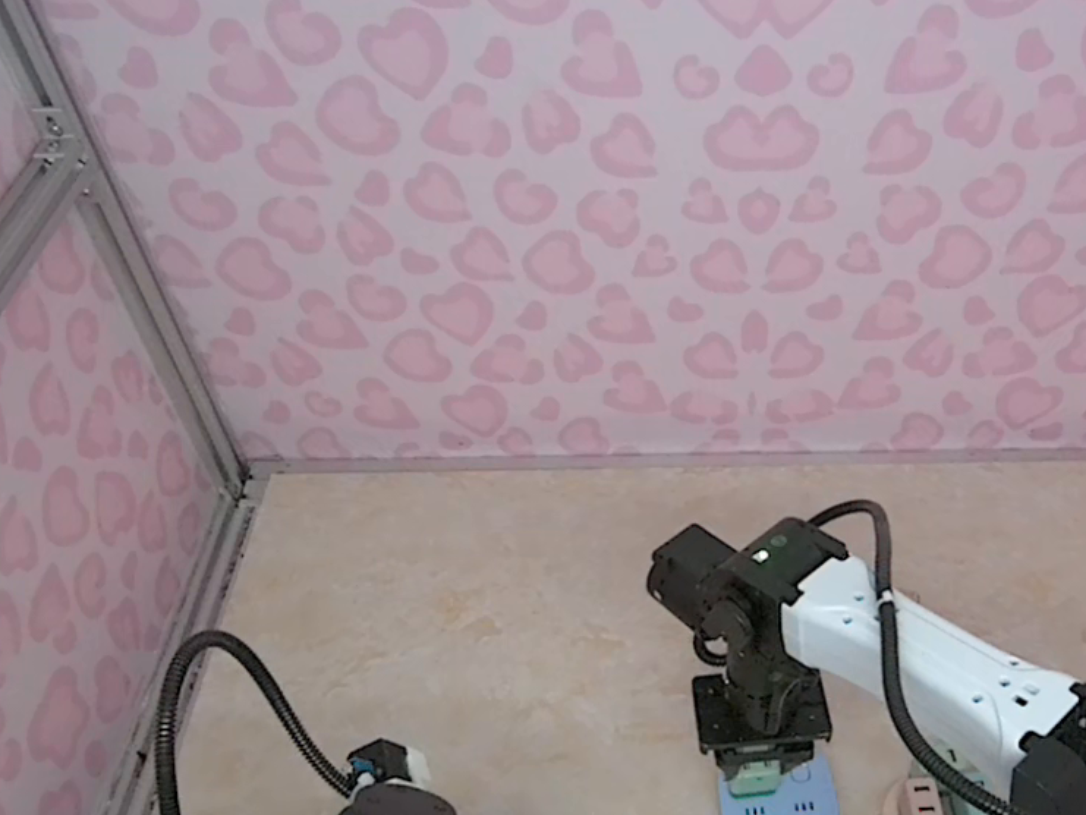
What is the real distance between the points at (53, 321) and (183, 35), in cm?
26.9
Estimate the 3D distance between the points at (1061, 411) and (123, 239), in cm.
97.0
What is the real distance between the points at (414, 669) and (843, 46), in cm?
69.0
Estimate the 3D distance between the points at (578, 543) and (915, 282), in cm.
43.7
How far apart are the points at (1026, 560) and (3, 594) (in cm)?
94.2
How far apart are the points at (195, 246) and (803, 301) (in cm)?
59.5
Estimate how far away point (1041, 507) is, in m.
1.193
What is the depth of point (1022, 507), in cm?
119.3
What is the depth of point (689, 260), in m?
1.074
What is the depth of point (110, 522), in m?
1.051
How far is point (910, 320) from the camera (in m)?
1.133
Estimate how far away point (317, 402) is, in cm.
120.6
